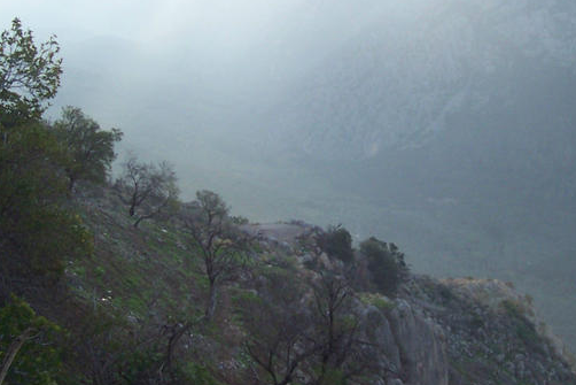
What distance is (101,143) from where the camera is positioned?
87.6ft

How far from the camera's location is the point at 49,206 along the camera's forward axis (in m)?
13.2

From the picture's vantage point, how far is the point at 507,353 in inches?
1331

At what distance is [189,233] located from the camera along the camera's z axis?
2980 cm

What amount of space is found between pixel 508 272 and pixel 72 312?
195 ft

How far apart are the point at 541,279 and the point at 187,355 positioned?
2190 inches

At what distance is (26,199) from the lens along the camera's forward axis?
481 inches

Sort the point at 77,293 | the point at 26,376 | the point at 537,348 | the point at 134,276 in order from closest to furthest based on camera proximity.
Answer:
the point at 26,376
the point at 77,293
the point at 134,276
the point at 537,348

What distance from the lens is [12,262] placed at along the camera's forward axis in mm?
12201

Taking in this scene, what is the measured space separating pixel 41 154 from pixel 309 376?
10541 mm

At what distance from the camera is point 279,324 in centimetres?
2031

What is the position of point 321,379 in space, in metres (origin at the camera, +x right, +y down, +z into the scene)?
(0.64, 3.41, 12.46)

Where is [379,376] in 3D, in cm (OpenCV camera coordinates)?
(325, 645, 2378)

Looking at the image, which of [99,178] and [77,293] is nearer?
[77,293]

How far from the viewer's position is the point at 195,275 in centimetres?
2439

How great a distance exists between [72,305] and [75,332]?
184 cm

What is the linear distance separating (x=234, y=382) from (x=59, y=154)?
705 centimetres

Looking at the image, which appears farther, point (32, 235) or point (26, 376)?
point (32, 235)

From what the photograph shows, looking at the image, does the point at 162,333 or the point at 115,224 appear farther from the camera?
the point at 115,224

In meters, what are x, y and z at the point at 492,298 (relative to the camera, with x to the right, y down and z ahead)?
(12.49, 6.43, 40.09)

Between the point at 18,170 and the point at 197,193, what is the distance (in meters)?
24.3

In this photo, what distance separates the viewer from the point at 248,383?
17210mm

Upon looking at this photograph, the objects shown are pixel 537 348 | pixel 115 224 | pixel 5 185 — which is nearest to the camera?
pixel 5 185
